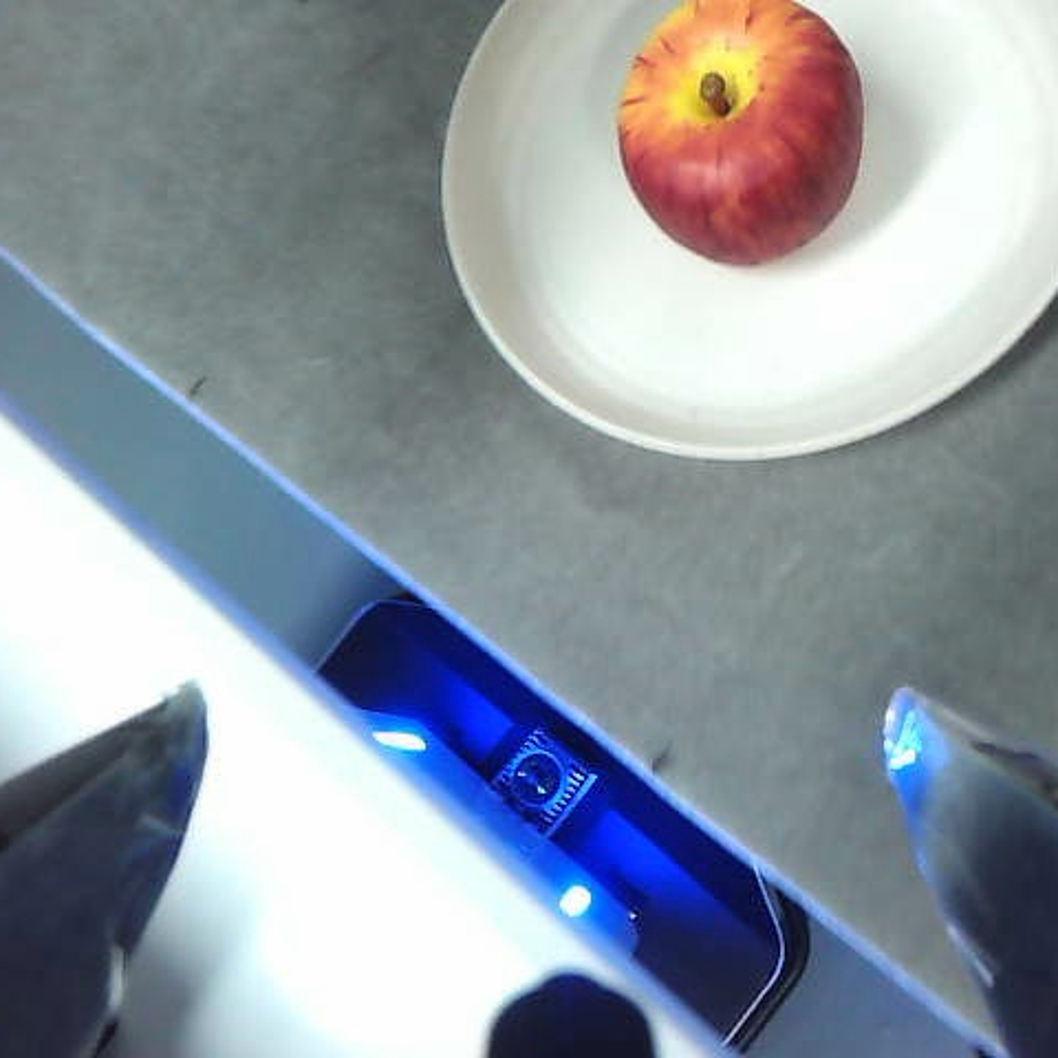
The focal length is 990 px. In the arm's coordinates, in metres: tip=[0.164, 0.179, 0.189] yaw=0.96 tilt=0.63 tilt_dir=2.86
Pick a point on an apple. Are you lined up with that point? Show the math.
Apple: pixel (741, 100)
Where the gripper would land, going straight down: (681, 737)
Offset right in the image ≈ 0.025 m
Offset up in the image ≈ 0.168 m
Image right, in the arm's axes = (cos(yaw), sin(yaw)) = (cos(0.96), sin(0.96)) = (0.574, 0.819)
Image up, in the arm's axes = (-sin(yaw), cos(yaw)) = (-0.819, 0.574)
Move = offset right × image right + offset up × image up = 0.025 × (0.574, 0.819) + 0.168 × (-0.819, 0.574) = (-0.123, 0.117) m
Target = tip + move = (0.164, 0.179) + (-0.123, 0.117) = (0.041, 0.296) m
Length of the move = √((-0.123)² + 0.117²) = 0.170 m
Lined up (within 0.02 m)? 0.170 ≥ 0.02, so no
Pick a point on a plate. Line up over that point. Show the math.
Plate: pixel (682, 353)
Where the gripper would land, going straight down: (681, 737)
Offset right in the image ≈ 0.003 m
Offset up in the image ≈ 0.123 m
Image right, in the arm's axes = (cos(yaw), sin(yaw)) = (cos(0.96), sin(0.96)) = (0.574, 0.819)
Image up, in the arm's axes = (-sin(yaw), cos(yaw)) = (-0.819, 0.574)
Move = offset right × image right + offset up × image up = 0.003 × (0.574, 0.819) + 0.123 × (-0.819, 0.574) = (-0.099, 0.073) m
Target = tip + move = (0.164, 0.179) + (-0.099, 0.073) = (0.065, 0.252) m
Length of the move = √((-0.099)² + 0.073²) = 0.123 m
Lined up to begin with (within 0.02 m)? 0.123 ≥ 0.02, so no
